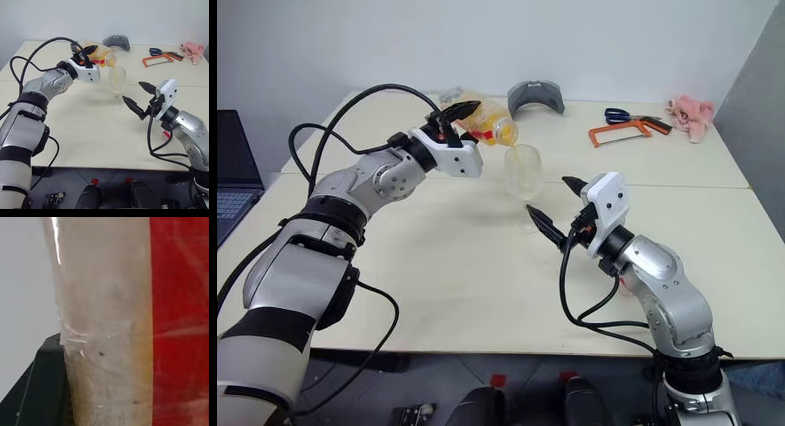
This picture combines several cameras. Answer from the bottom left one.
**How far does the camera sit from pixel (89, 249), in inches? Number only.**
2.4

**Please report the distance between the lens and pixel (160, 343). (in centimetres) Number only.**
6.2

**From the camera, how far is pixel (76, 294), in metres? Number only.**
0.063

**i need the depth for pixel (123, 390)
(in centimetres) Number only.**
6.7

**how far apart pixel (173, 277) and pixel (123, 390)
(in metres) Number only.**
0.023

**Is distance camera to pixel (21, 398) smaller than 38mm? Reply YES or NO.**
NO

